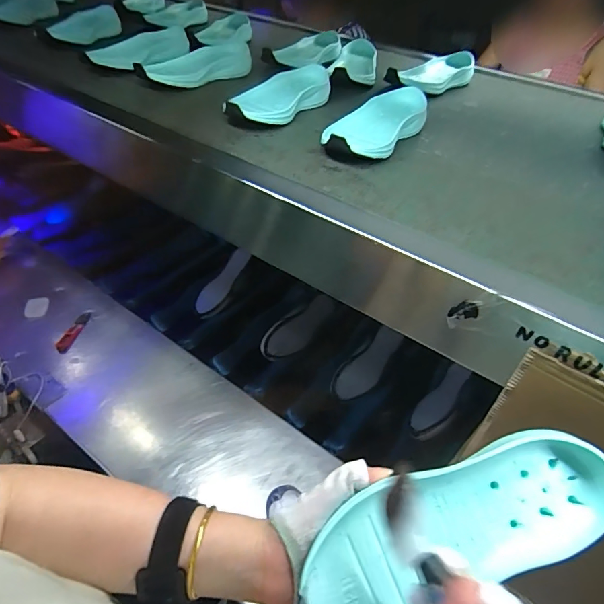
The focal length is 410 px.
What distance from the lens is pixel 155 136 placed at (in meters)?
0.52

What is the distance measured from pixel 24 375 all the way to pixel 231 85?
625 mm

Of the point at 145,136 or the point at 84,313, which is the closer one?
the point at 145,136

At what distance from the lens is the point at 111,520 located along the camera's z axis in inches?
11.36

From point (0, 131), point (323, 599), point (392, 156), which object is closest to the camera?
point (323, 599)

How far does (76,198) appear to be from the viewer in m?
1.12

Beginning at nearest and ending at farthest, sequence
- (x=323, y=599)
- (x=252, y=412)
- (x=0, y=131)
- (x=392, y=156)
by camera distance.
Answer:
(x=323, y=599) → (x=392, y=156) → (x=252, y=412) → (x=0, y=131)

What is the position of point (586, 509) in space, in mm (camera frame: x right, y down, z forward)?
(194, 142, 278)

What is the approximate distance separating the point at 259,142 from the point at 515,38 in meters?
1.27

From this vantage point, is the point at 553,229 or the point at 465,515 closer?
the point at 465,515

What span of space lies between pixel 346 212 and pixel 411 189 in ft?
0.35

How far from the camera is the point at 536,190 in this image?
50.1cm

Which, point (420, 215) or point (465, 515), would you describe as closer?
point (465, 515)

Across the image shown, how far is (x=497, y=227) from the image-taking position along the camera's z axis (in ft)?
1.40

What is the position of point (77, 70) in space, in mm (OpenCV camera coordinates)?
(-383, -394, 693)

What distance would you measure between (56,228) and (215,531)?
108.9 cm

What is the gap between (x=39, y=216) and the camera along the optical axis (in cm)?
109.9

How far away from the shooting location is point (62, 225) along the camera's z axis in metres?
1.12

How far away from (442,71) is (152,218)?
2.673 ft

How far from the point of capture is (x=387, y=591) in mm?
268

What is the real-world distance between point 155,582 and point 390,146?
506mm

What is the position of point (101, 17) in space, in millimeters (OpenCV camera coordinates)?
(-431, -609, 872)

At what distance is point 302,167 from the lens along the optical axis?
0.49m
